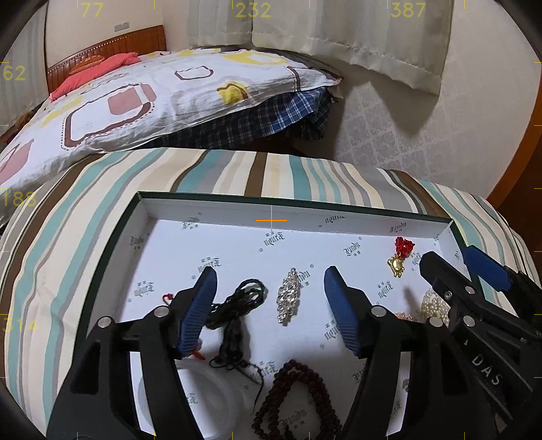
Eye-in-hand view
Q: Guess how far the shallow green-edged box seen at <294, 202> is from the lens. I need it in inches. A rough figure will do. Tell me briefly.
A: The depth is 7 in.
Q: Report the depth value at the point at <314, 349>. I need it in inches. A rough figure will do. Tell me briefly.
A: It's roughly 5 in from the lens.
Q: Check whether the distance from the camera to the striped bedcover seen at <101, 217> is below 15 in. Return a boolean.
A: true
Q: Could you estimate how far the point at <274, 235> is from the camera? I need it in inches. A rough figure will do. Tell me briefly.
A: About 7 in from the camera.
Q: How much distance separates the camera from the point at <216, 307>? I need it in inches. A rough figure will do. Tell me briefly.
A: Depth: 5 in.
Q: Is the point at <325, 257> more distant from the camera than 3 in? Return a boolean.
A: true
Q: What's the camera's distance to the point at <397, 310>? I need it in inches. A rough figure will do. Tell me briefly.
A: 6 in.
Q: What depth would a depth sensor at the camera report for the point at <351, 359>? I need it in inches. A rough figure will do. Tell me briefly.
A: Depth: 5 in.
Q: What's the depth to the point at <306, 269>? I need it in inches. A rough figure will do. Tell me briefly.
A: Depth: 6 in.
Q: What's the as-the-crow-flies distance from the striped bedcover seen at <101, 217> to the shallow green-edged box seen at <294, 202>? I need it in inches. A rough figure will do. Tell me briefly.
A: About 8 in.
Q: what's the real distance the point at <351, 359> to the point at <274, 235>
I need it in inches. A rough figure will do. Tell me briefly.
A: About 5 in, straight-line.
